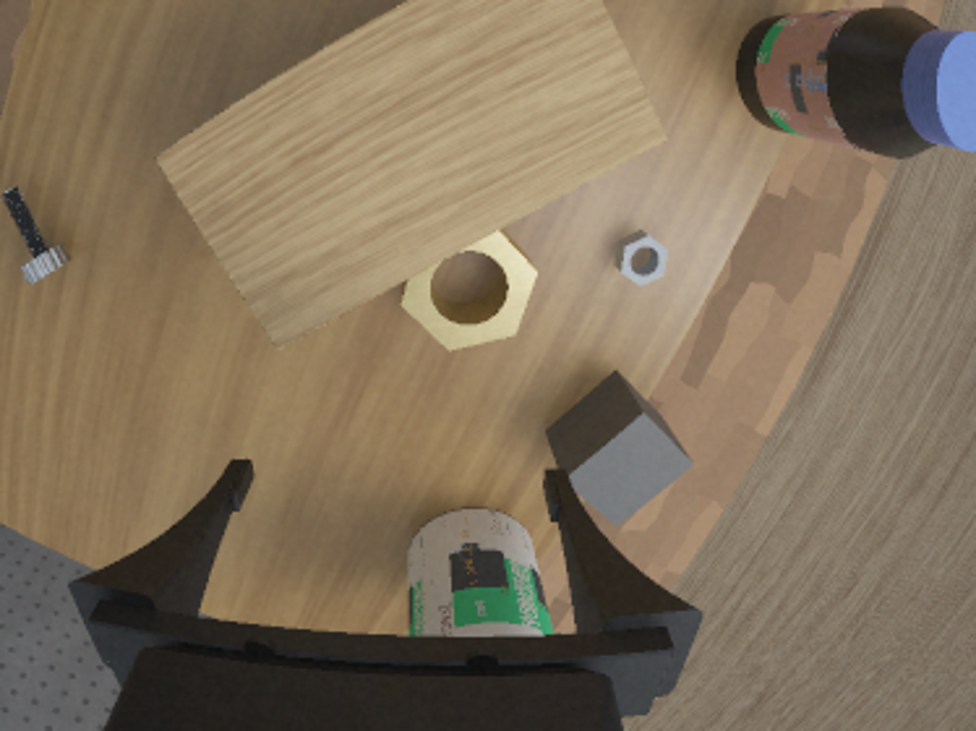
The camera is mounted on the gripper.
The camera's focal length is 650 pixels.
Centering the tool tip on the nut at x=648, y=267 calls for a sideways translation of 8.4 cm right.
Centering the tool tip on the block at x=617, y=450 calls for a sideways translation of 7.0 cm right.
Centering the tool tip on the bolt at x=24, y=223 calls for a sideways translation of 13.9 cm left.
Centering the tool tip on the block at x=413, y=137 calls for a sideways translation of 0.4 cm right.
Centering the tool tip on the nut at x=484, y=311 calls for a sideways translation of 2.4 cm right.
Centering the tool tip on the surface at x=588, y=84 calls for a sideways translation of 4.5 cm right.
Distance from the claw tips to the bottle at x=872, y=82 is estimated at 15.5 cm.
